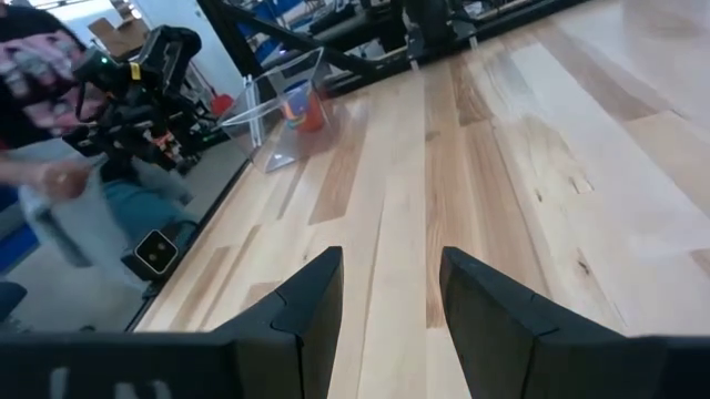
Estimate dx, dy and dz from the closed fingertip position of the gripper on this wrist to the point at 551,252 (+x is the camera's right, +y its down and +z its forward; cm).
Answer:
(11.8, 1.6, 13.0)

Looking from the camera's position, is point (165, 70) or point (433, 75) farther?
point (165, 70)

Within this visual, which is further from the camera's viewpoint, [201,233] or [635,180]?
[201,233]

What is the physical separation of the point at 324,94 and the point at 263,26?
0.244 metres

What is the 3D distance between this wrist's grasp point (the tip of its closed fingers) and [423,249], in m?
0.189

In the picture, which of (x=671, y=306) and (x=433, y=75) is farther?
(x=433, y=75)

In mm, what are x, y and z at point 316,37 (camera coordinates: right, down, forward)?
(-125, -481, 1048)

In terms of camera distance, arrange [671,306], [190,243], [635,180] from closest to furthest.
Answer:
[671,306] < [635,180] < [190,243]

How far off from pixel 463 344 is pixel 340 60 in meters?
0.676

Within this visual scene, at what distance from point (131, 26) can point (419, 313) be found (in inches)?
159.06

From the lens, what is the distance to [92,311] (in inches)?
88.28

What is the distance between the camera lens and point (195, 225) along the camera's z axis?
52.1 centimetres

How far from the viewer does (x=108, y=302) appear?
229.7 centimetres

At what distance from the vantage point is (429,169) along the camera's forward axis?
15.06 inches

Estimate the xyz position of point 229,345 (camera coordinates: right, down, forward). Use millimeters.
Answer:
(-13, 14, 35)

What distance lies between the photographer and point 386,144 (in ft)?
1.543

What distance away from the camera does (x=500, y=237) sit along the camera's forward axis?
0.879 ft

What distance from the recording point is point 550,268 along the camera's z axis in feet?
0.754

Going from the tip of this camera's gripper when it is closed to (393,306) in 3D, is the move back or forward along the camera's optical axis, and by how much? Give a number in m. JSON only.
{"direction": "forward", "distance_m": 0.150}

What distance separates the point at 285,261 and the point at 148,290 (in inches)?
7.56

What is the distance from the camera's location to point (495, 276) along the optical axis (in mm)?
84

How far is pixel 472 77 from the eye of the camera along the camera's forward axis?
0.527m

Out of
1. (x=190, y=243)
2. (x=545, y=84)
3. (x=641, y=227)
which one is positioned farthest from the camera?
(x=190, y=243)

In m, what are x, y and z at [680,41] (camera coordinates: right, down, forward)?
(0.335, -0.167, 0.372)

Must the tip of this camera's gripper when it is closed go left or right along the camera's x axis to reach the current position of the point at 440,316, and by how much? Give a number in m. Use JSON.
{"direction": "right", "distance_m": 0.043}

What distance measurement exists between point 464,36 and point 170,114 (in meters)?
0.645

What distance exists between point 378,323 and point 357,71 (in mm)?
563
